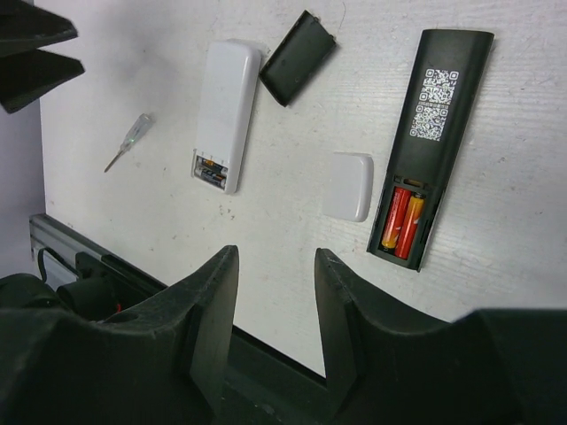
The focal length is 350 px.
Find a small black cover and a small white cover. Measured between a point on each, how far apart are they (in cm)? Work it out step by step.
Small black cover: pixel (297, 57), depth ≈ 27.0 cm
Small white cover: pixel (347, 187), depth ≈ 26.0 cm
Offset across the image ≈ 10.8 cm
Depth offset = 27.0 - 26.0 = 1.0 cm
Straight-line distance = sqrt(offset across the image^2 + depth offset^2) = sqrt(10.8^2 + 1.0^2) = 10.8 cm
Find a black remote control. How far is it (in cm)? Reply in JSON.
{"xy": [434, 142], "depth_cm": 21.1}
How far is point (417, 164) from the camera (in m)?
0.220
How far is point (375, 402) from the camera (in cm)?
6.5
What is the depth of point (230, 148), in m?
0.309
